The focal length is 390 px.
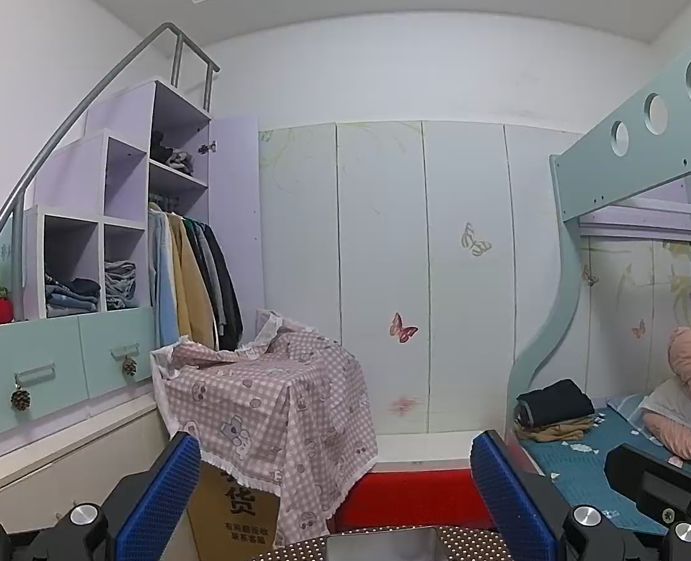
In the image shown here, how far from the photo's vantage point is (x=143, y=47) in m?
1.196

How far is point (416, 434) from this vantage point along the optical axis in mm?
1692

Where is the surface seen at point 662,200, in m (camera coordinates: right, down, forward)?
(1.499, -0.442, 1.383)

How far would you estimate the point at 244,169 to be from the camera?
1778 mm

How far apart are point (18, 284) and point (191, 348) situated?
607 millimetres

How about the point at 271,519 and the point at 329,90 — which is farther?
the point at 329,90

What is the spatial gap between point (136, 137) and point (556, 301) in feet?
6.266

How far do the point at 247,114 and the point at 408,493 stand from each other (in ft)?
6.348

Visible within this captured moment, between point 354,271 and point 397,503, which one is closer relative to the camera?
point 397,503

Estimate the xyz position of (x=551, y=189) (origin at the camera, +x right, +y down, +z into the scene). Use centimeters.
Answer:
(97.2, -45.7, 165.0)

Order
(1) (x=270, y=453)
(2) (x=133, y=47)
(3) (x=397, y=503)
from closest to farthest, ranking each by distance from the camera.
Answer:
(1) (x=270, y=453) < (3) (x=397, y=503) < (2) (x=133, y=47)

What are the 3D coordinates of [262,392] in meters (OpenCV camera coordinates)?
(-0.229, 0.304, 1.032)

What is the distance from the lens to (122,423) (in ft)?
2.966

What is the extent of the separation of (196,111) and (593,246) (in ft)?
6.475

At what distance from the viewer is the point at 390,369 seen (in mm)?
1746

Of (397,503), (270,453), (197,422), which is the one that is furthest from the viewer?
(397,503)

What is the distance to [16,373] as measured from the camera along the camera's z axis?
64.9 centimetres

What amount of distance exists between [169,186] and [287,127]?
64.5 cm

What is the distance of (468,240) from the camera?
171.0cm

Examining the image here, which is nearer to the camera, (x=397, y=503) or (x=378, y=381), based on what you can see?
(x=397, y=503)

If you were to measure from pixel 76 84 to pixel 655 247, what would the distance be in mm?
2817

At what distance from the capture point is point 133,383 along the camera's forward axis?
3.603ft

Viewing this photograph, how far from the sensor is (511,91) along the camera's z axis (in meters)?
1.700
